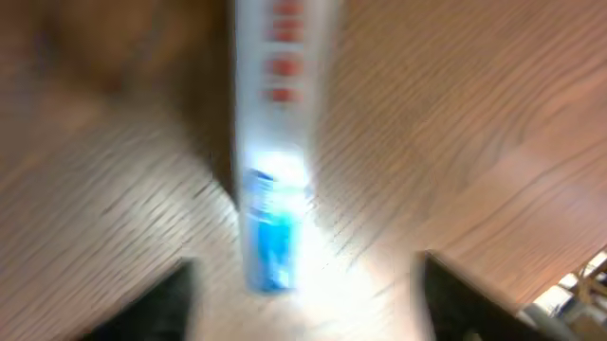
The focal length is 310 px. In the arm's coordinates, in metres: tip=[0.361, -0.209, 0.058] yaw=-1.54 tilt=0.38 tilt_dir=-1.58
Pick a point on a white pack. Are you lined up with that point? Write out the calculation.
White pack: at (270, 170)
Where the gripper would land: (250, 185)
Gap right in the picture ≈ 0.005 m
Gap up in the picture ≈ 0.016 m
Picture right, in the arm's axes = (cos(yaw), sin(yaw)) = (cos(-1.54), sin(-1.54)) = (0.031, -1.000)
Picture up, in the arm's axes = (-sin(yaw), cos(yaw)) = (1.000, 0.031)
Move = gap right × picture right + gap up × picture up = 0.005 × (0.031, -1.000) + 0.016 × (1.000, 0.031) = (0.016, -0.005) m
Target = tip + move = (0.361, -0.209) + (0.016, -0.005) = (0.377, -0.214) m
Distance to move = √(0.016² + (-0.005)²) = 0.017 m
Lined up (within 0.02 m)? 0.017 < 0.02, so yes
